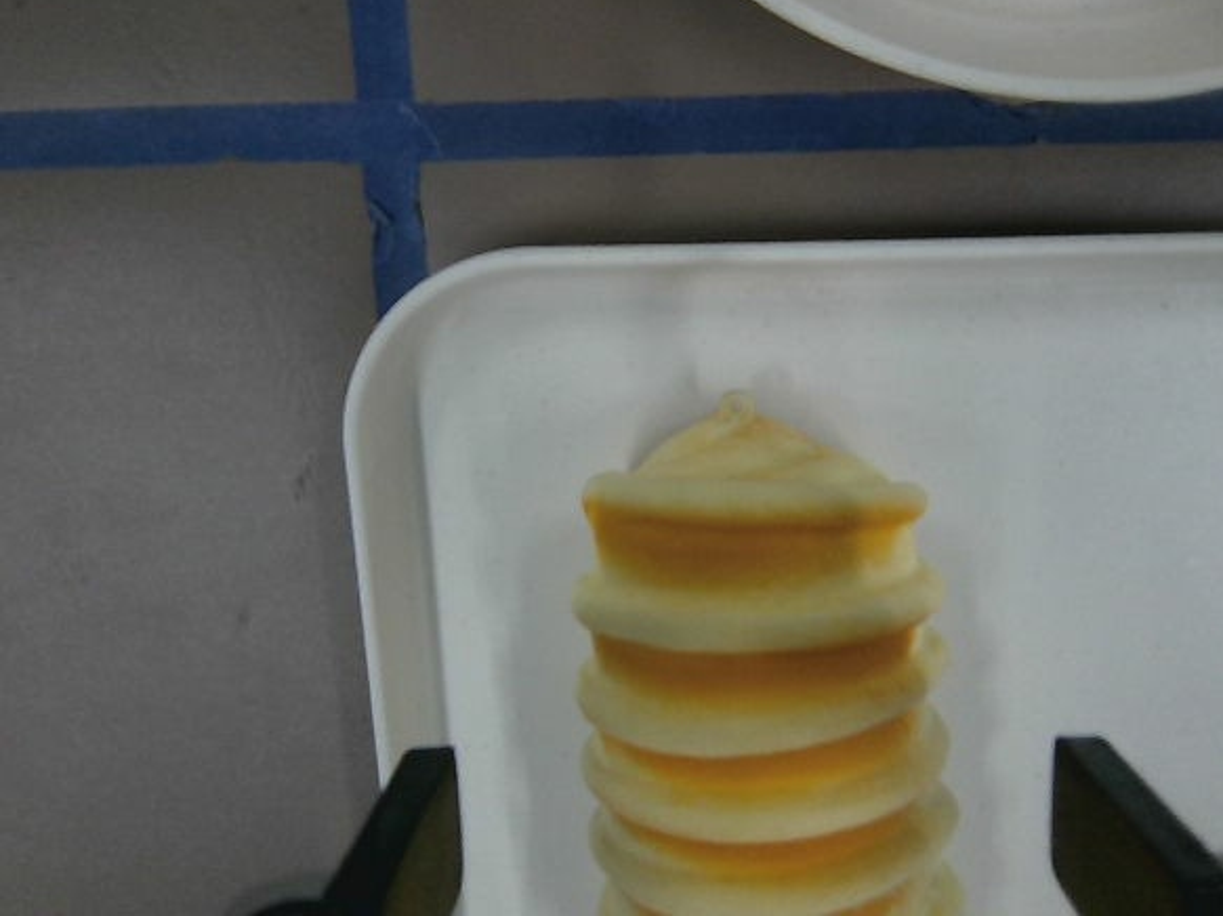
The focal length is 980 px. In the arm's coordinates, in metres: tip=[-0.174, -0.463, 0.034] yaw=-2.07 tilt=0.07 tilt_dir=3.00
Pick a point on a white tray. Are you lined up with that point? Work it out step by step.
White tray: pixel (1114, 410)
Going straight down, the gripper lands at: (748, 763)
Error right in the image ≈ 0.072 m
Error up in the image ≈ 0.051 m
Image right, in the arm's axes = (cos(yaw), sin(yaw)) = (cos(-2.07), sin(-2.07)) = (-0.479, -0.878)
Image up, in the arm's axes = (-sin(yaw), cos(yaw)) = (0.878, -0.479)
Move = error right * image right + error up * image up = 0.072 * (-0.479, -0.878) + 0.051 * (0.878, -0.479) = (0.010, -0.088) m
Target = tip + move = (-0.174, -0.463) + (0.010, -0.088) = (-0.164, -0.551) m
Distance to move = sqrt(0.010^2 + (-0.088)^2) = 0.089 m
Lined up (within 0.02 m)? 0.089 >= 0.02, so no
